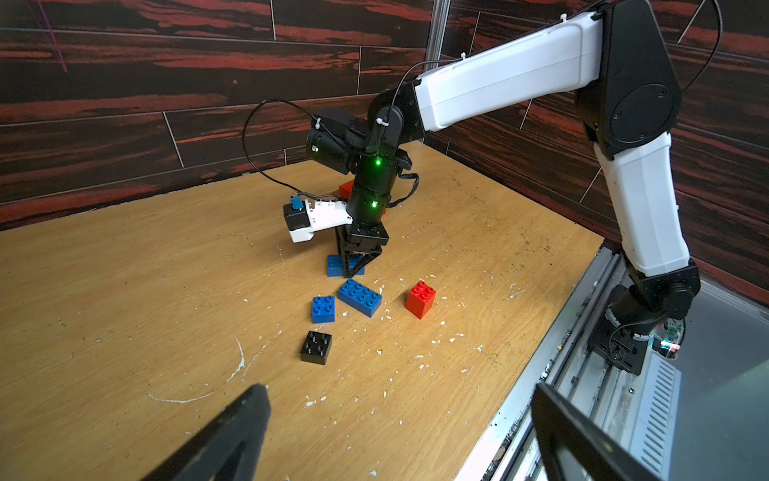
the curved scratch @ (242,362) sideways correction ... Left 191 millimeters
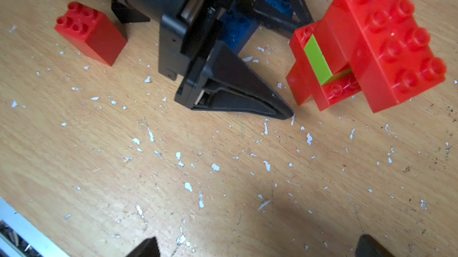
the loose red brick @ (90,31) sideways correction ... Left 147 millimeters
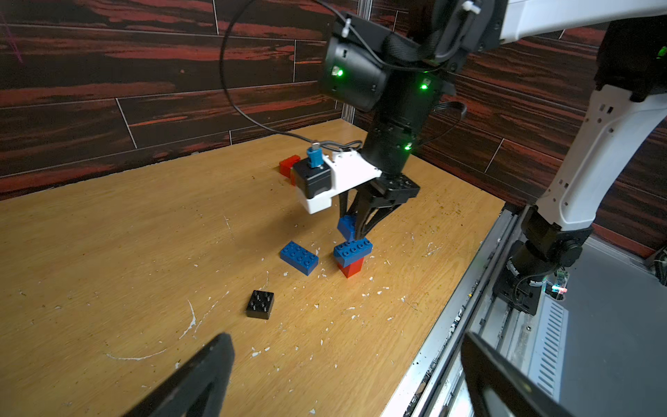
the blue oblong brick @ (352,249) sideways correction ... Right 19 millimeters
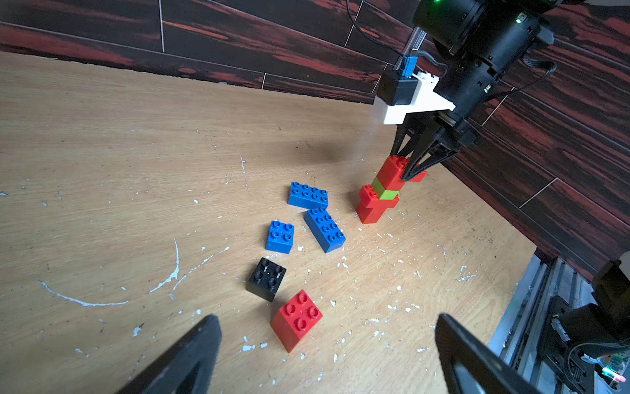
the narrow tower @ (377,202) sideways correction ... Right 89 millimeters
